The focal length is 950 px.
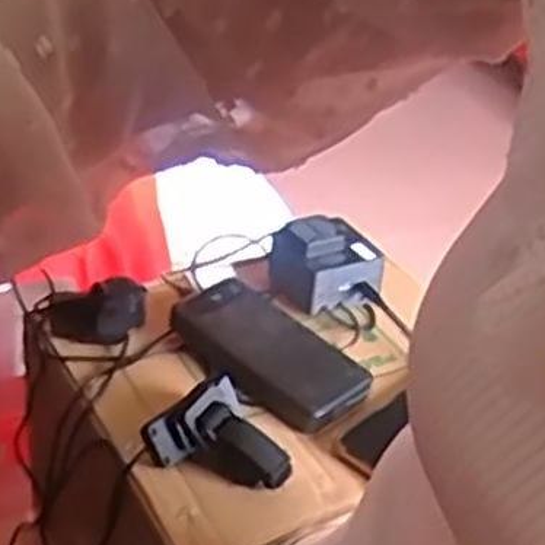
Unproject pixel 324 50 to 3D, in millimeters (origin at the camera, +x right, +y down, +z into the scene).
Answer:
(16, -69, 304)

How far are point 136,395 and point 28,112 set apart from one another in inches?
17.41

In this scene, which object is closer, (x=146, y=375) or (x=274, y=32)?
(x=274, y=32)

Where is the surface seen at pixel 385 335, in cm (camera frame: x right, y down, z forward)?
(9.4, 5.3, 79.5)

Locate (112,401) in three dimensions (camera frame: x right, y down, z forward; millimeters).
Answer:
(-115, 93, 679)

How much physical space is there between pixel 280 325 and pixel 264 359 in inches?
1.79

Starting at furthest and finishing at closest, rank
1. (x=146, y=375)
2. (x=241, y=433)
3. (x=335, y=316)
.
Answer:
(x=335, y=316)
(x=146, y=375)
(x=241, y=433)

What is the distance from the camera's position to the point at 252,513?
2.019 ft

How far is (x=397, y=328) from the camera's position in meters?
0.802

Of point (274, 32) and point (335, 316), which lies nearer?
point (274, 32)

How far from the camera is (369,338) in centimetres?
78.3

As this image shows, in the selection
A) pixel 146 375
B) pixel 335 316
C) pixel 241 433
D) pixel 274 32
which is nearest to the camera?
pixel 274 32

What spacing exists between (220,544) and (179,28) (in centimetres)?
38.6

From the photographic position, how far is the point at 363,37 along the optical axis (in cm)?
30.2

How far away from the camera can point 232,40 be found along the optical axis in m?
0.291

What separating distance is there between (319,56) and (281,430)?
0.411m

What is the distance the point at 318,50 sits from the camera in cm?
30.2

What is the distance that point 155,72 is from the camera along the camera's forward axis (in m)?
0.299

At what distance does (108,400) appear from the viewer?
68.1 centimetres

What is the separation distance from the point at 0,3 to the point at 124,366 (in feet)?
1.524

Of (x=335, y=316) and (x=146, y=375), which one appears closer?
(x=146, y=375)

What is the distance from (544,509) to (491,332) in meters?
0.046

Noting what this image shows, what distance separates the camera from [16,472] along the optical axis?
47.82 inches
